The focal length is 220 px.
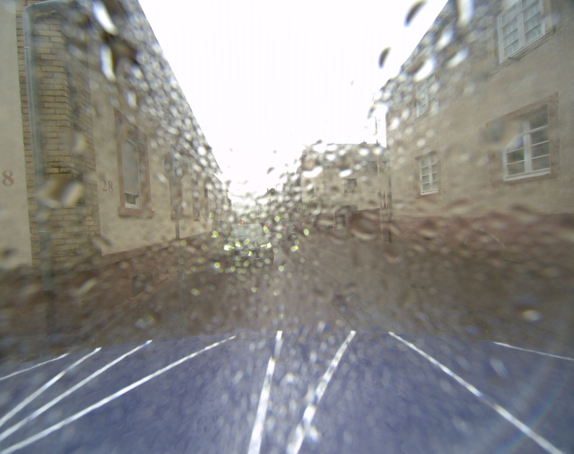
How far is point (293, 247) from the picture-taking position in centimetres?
1255

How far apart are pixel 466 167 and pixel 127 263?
906cm

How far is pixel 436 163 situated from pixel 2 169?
10657mm

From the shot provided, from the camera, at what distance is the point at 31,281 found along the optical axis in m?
2.69

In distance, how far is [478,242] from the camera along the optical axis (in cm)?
635

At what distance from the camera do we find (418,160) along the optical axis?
27.9ft

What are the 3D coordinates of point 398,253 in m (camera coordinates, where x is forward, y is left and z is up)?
(8.62, -4.32, -1.02)

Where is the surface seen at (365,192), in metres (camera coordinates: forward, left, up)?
(21.49, -7.69, 3.43)

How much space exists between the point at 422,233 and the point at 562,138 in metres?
4.39

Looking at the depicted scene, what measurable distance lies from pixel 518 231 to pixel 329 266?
4.75 meters

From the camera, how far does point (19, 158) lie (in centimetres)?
266

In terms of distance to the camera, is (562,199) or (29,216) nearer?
(29,216)

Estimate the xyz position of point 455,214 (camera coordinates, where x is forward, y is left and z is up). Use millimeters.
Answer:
(7063, -5341, 406)

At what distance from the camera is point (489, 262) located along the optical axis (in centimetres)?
611

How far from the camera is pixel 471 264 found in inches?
254

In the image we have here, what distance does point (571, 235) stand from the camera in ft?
14.8

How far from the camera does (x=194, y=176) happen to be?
10.1 metres

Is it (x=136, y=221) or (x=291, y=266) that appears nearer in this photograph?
(x=136, y=221)

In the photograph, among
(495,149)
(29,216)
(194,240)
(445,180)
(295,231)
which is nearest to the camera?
(29,216)

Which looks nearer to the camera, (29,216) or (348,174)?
(29,216)

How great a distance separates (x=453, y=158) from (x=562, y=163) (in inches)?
99.9

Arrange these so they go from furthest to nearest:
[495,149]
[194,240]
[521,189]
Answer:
1. [194,240]
2. [495,149]
3. [521,189]

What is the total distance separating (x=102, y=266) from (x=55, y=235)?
2.89 ft
